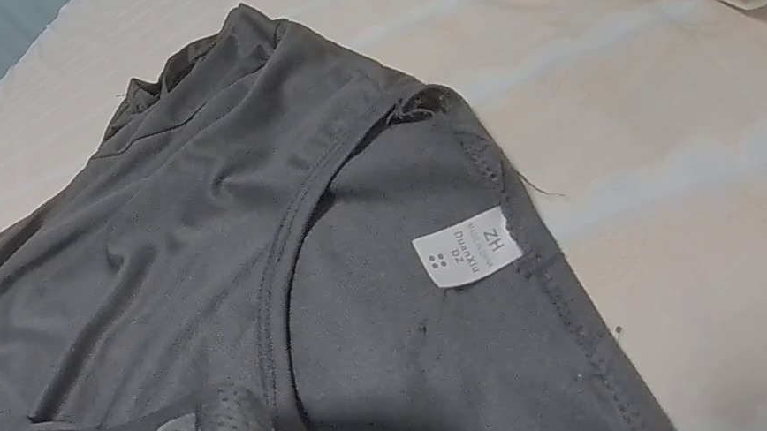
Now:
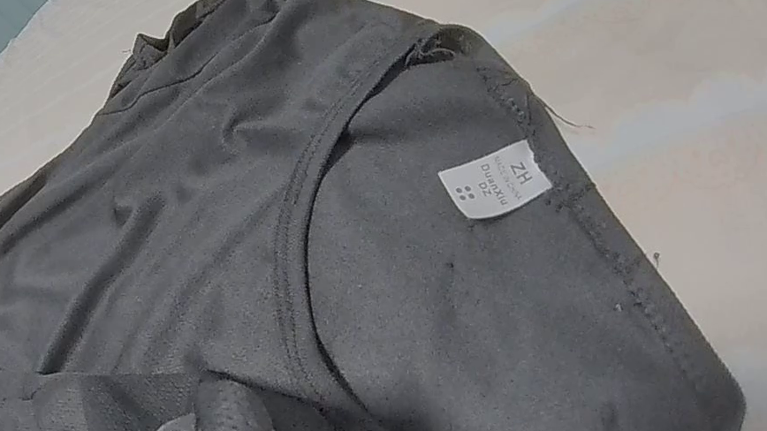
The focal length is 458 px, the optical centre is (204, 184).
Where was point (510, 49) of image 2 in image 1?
[489, 108]
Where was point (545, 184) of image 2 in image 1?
[516, 252]
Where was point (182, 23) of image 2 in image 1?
[174, 66]
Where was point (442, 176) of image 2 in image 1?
[416, 243]
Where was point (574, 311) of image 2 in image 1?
[536, 381]
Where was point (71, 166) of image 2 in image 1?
[66, 209]
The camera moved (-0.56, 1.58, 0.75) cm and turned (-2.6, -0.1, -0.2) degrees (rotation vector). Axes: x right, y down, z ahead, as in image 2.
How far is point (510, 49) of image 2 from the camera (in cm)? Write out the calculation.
In image 1: (489, 108)
Lens distortion: too large to triangulate
Estimated depth ~ 15.6 cm
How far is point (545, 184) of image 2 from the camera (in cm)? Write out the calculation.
In image 1: (516, 252)
Lens distortion: too large to triangulate
Estimated depth ~ 11.8 cm
